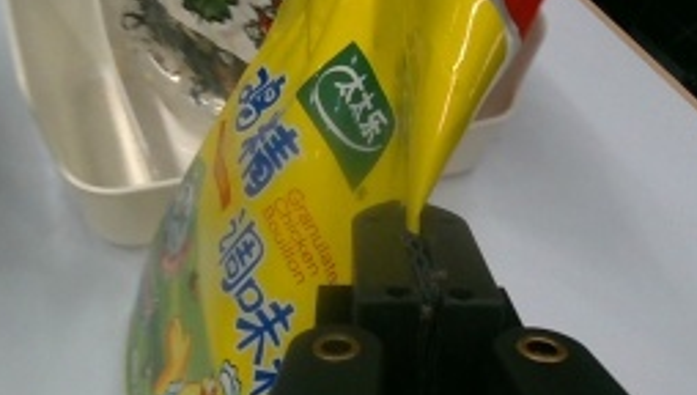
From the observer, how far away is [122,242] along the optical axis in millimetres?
269

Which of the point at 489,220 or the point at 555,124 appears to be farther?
the point at 555,124

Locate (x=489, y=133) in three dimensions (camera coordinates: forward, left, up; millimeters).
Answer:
(309, -73, 33)

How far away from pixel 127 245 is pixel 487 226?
0.184 meters

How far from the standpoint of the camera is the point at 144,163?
30.7 cm

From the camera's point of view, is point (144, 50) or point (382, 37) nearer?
point (382, 37)

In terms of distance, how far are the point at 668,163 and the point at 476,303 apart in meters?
0.361

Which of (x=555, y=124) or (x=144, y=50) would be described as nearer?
(x=144, y=50)

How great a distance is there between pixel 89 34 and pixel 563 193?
0.907 feet

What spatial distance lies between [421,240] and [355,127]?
0.090ft

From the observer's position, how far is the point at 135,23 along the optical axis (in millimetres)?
311

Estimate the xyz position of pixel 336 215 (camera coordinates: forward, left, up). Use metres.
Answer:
(0.111, 0.002, -0.003)

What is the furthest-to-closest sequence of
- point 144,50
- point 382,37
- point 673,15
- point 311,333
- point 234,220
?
point 673,15 > point 144,50 > point 234,220 > point 382,37 > point 311,333

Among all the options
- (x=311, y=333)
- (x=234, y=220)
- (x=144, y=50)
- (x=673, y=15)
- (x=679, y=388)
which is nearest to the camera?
(x=311, y=333)

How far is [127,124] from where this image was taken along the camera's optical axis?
12.54 inches

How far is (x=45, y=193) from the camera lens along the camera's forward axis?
291 mm

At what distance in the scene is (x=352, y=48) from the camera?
11.2cm

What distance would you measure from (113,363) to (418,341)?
0.665ft

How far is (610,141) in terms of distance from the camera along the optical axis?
15.23 inches

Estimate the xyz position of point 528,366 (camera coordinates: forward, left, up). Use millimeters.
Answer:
(67, -20, -19)

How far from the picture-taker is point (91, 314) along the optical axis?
25.4 cm

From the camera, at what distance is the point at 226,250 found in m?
0.139
